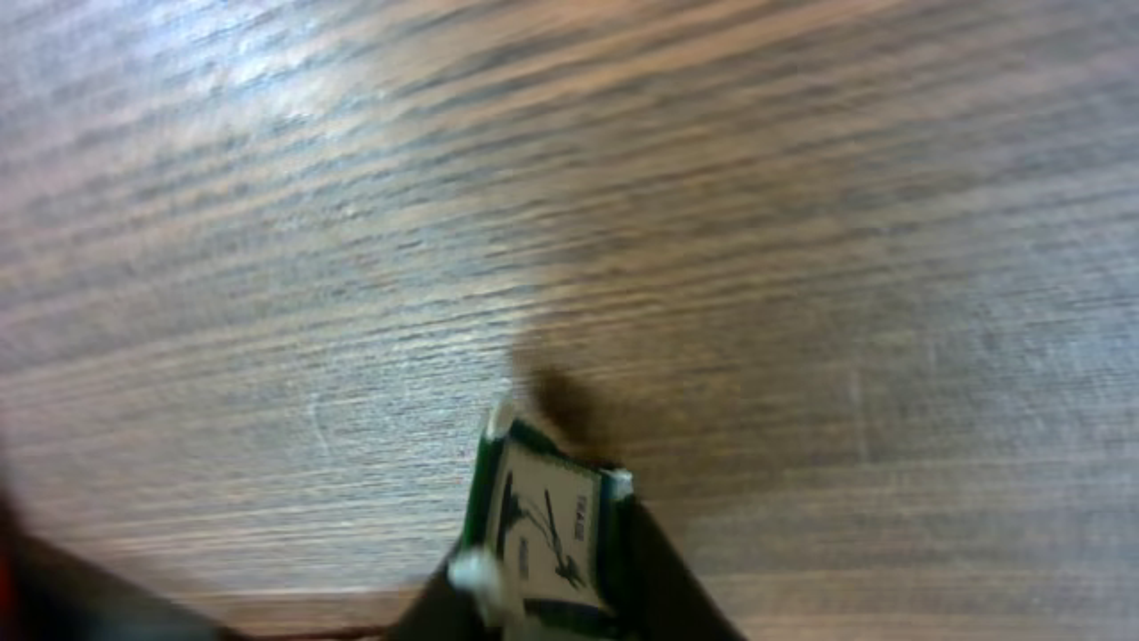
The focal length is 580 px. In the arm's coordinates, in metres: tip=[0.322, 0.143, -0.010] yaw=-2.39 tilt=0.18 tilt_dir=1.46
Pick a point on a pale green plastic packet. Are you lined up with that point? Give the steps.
Pale green plastic packet: at (536, 563)
Going straight down, the gripper lands at: (566, 509)
Gap right in the picture ~ 0.000 m
Gap up in the picture ~ 0.018 m (measured parallel to the ground, though from here the point appears below the landing spot)
Picture right, in the arm's axes = (cos(yaw), sin(yaw)) = (cos(-2.39), sin(-2.39)) = (-0.731, -0.683)
Picture up, in the arm's axes = (-sin(yaw), cos(yaw)) = (0.683, -0.731)
Move = gap right * picture right + gap up * picture up = 0.000 * (-0.731, -0.683) + 0.018 * (0.683, -0.731) = (0.012, -0.013) m
New position = tip + move = (0.322, 0.143) + (0.012, -0.013) = (0.334, 0.130) m
Distance to move = sqrt(0.012**2 + (-0.013)**2) = 0.018 m
Lined up (within 0.02 m)? 0.018 < 0.02, so yes
